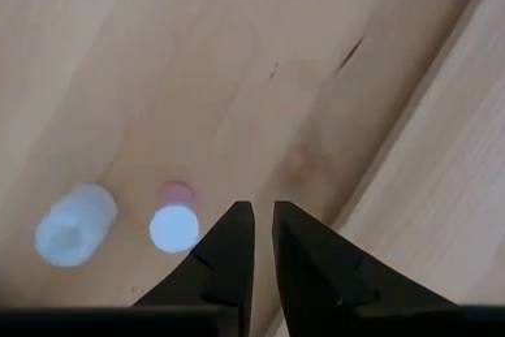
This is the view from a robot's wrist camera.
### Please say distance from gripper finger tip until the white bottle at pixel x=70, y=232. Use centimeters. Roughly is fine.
15 cm.

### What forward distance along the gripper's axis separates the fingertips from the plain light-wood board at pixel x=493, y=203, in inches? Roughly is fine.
5 in.

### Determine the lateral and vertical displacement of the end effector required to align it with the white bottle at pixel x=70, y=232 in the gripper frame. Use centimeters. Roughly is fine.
Left by 9 cm; down by 6 cm.

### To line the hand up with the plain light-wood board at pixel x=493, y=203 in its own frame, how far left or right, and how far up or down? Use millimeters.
Right by 155 mm; down by 62 mm.

